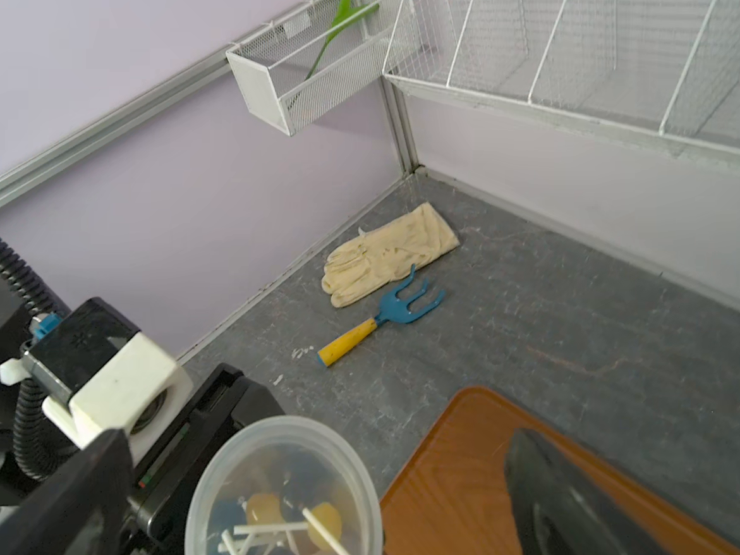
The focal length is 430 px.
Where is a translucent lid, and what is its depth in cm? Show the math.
Location: (242, 492)
Edges: (189, 510), (379, 510)
Span in the image = 379 − 189 = 190 px
True span ≈ 5.6 cm
Distance from the camera = focal length × true span ÷ span in the image = 430 × 5.6 ÷ 190 = 12.7 cm
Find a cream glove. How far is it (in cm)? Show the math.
Location: (376, 258)
Edges: (322, 283), (444, 221)
Span in the image = √((444 − 322)² + (283 − 221)²) = 137 px
True span ≈ 24.5 cm
Distance from the camera = focal length × true span ÷ span in the image = 430 × 24.5 ÷ 137 = 76.9 cm
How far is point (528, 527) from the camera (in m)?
0.086
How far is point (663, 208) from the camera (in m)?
0.547
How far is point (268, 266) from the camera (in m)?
0.848
